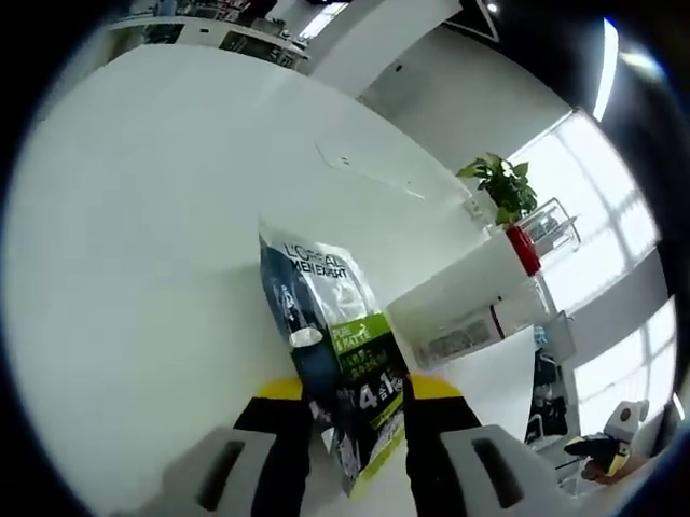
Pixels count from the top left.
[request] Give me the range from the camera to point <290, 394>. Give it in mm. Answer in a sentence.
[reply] Along the camera's viewing axis, point <290, 394> is 84 millimetres out.
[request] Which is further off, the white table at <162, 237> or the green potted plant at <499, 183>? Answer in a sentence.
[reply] Out of the white table at <162, 237> and the green potted plant at <499, 183>, the one further from the camera is the green potted plant.
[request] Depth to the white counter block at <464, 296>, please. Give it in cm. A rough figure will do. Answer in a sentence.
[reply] In camera coordinates, the white counter block at <464, 296> has a depth of 15 centimetres.
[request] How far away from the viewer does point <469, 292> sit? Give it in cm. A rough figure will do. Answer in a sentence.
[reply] From where the picture was taken, point <469, 292> is about 14 centimetres away.
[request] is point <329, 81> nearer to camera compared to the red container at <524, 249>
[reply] no
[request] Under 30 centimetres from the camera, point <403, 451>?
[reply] yes
